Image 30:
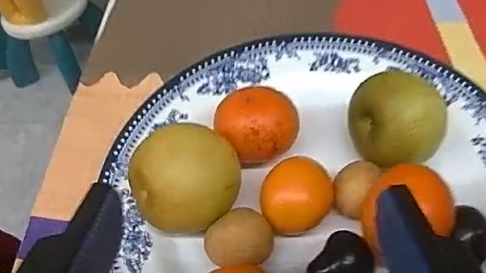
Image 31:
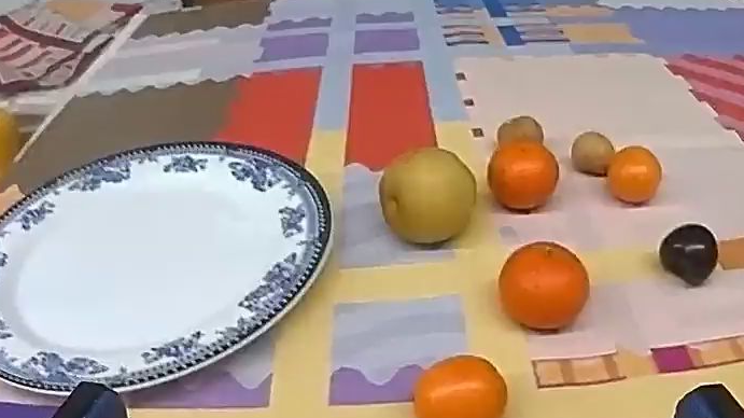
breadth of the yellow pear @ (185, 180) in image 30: 4.7 cm
